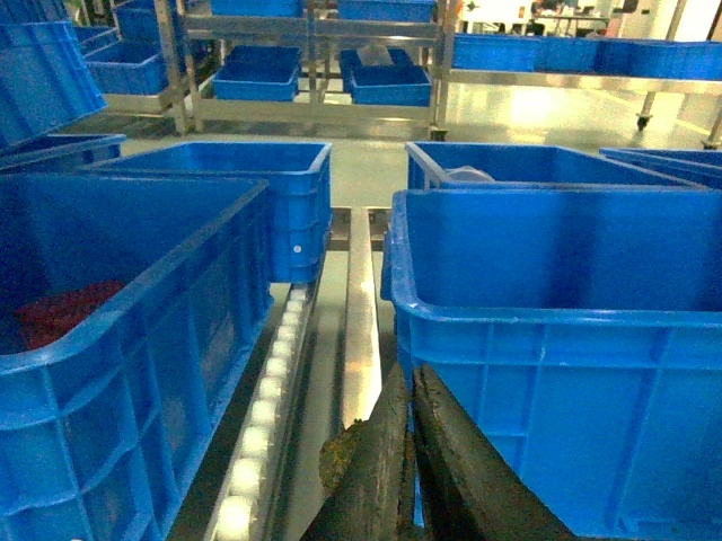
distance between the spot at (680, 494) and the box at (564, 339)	14.7 cm
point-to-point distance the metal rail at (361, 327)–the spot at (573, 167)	61.9 cm
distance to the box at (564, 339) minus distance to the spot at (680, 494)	-4.6 cm
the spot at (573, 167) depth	92.4 cm
